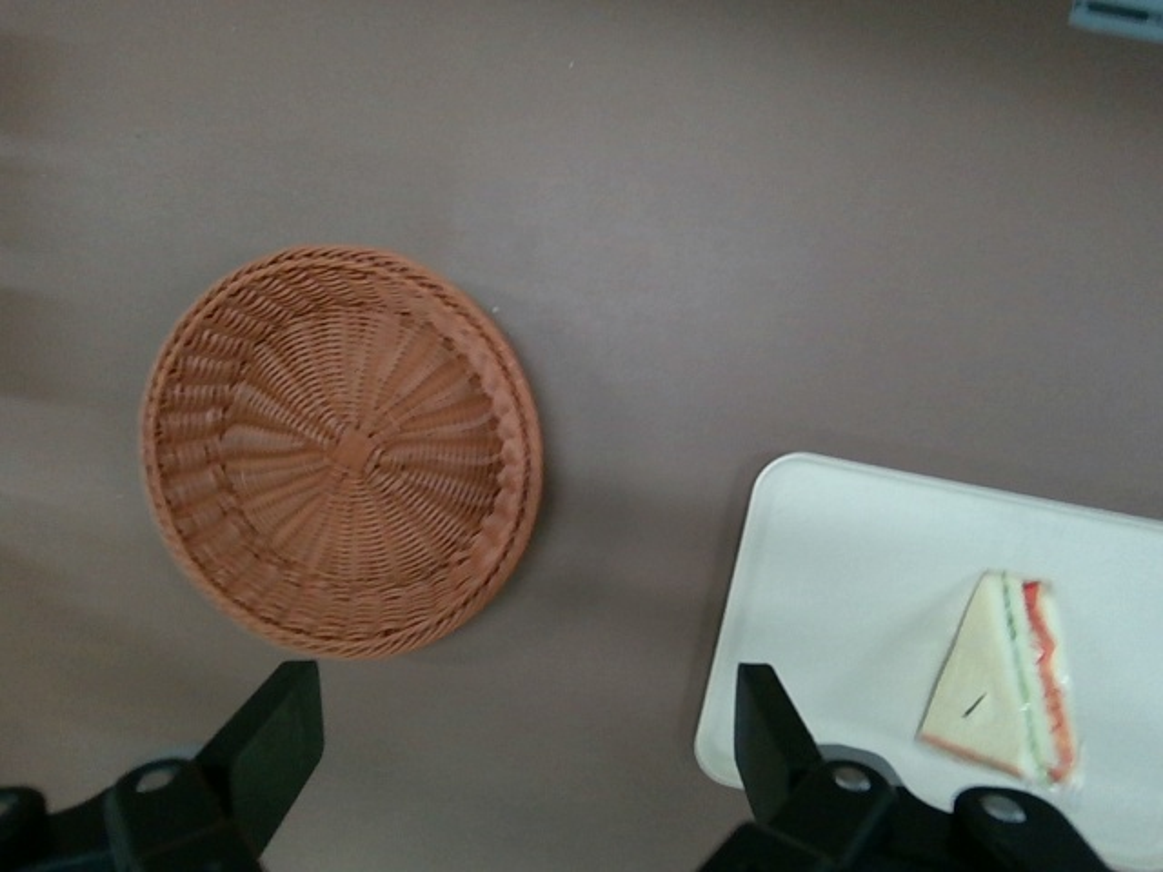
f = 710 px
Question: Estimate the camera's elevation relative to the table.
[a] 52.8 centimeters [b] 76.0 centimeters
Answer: [a]

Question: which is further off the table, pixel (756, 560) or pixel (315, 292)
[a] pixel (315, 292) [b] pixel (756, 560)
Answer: [a]

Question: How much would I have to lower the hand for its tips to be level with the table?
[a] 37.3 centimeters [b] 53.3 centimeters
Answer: [a]

